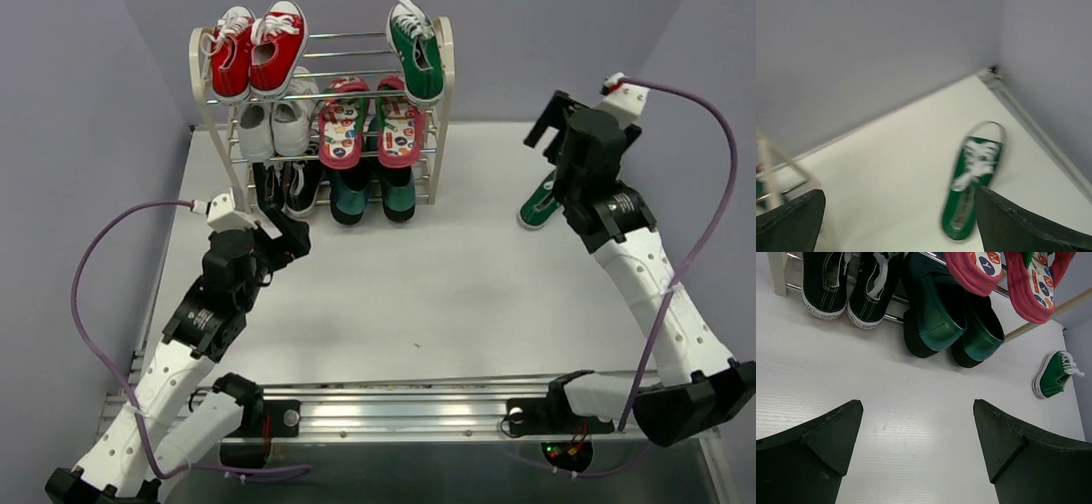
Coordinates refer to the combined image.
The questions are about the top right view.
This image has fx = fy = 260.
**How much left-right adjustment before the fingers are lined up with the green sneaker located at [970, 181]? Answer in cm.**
right by 11.2 cm

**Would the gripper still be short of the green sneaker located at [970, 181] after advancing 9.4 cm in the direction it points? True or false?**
true

